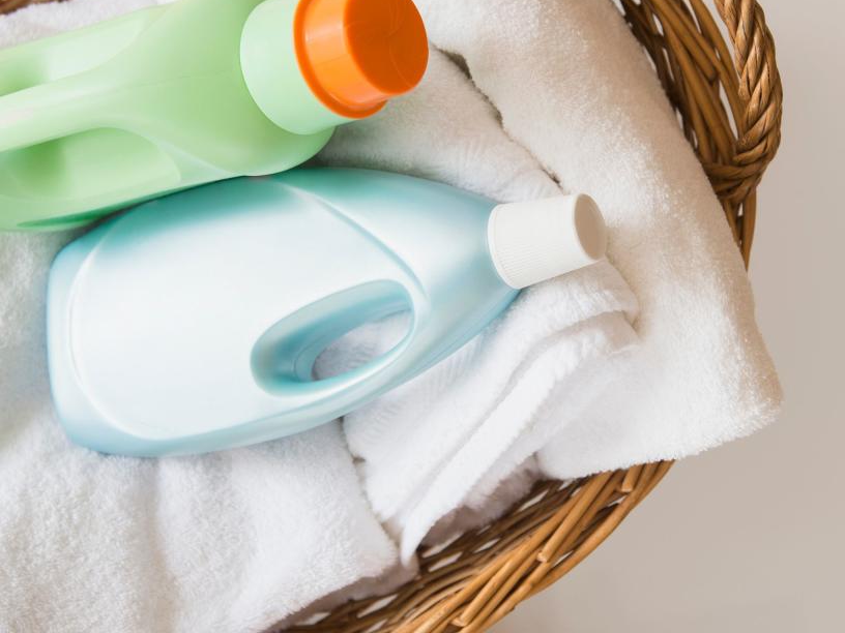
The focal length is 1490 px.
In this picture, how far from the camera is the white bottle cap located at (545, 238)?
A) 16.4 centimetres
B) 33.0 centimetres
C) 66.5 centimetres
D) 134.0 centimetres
C
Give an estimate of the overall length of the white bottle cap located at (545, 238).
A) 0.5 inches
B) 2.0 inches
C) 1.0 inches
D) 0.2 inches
B
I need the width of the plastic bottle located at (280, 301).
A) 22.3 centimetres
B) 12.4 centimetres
B
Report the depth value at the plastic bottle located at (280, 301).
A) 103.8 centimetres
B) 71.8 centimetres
B
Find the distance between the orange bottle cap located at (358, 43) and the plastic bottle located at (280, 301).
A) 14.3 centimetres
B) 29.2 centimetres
A
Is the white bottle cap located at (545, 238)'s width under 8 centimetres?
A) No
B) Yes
B
